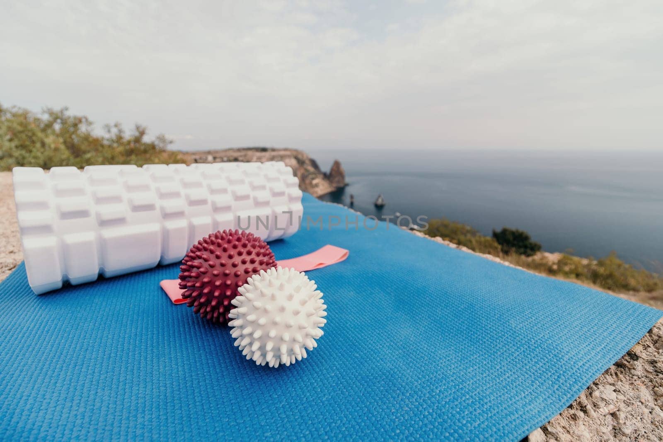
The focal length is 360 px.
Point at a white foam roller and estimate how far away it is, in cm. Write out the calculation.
Pixel: (142, 213)
Opposite edges: (21, 231), (300, 192)
Apparent size = sqrt((300 - 21)**2 + (231 - 192)**2) = 282 px
Real size ~ 29.4 cm
Depth = focal length * real size / apparent size = 360 * 29.4 / 282 = 37.5 cm
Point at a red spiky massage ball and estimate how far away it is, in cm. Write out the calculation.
Pixel: (221, 271)
Opposite edges: (187, 305), (256, 236)
Apparent size = sqrt((256 - 187)**2 + (305 - 236)**2) = 98 px
Real size ~ 8.0 cm
Depth = focal length * real size / apparent size = 360 * 8.0 / 98 = 29.4 cm
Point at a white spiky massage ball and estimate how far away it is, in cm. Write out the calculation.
Pixel: (277, 316)
Opposite edges: (253, 360), (301, 272)
Apparent size = sqrt((301 - 253)**2 + (360 - 272)**2) = 100 px
Real size ~ 6.8 cm
Depth = focal length * real size / apparent size = 360 * 6.8 / 100 = 24.5 cm
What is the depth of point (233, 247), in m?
0.302
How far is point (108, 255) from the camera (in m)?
0.363
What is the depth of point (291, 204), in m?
0.508
